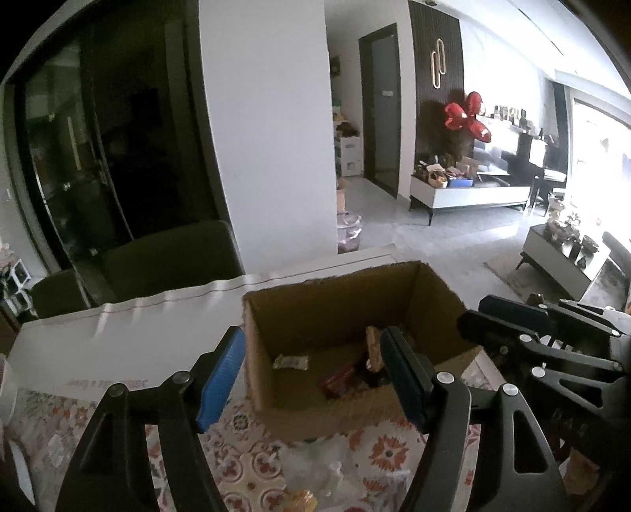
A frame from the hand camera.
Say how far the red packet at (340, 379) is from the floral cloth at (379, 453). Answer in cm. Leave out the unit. 12.4
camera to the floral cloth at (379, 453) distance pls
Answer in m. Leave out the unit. 0.238
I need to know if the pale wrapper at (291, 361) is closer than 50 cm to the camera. yes
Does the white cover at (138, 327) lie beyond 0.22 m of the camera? yes
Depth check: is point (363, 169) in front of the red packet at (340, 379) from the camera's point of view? no
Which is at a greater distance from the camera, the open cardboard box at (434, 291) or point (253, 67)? point (253, 67)
